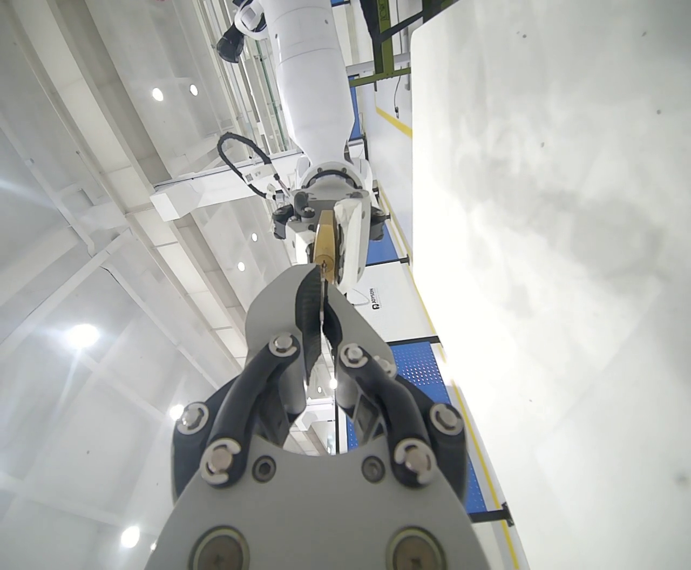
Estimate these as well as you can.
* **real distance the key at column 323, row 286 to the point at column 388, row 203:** 479.6 centimetres
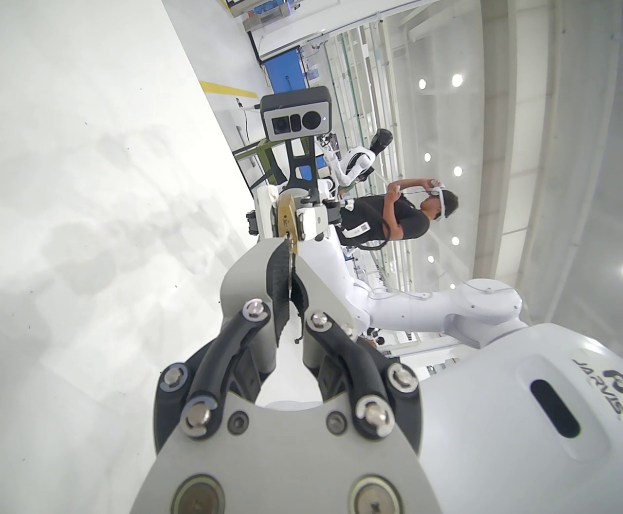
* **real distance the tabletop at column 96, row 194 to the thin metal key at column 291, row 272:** 22.2 centimetres
